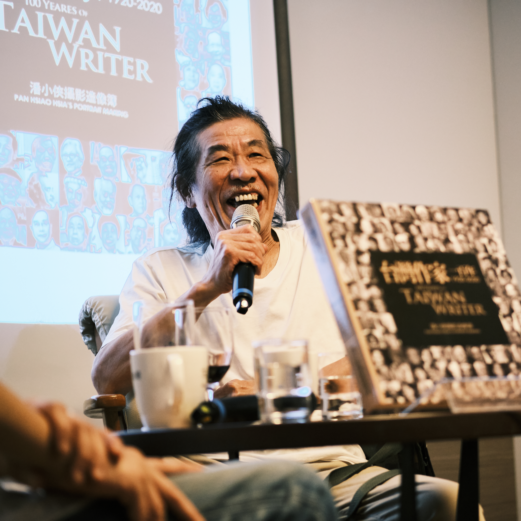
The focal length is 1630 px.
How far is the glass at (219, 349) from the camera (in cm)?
232.0
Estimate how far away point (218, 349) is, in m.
2.278
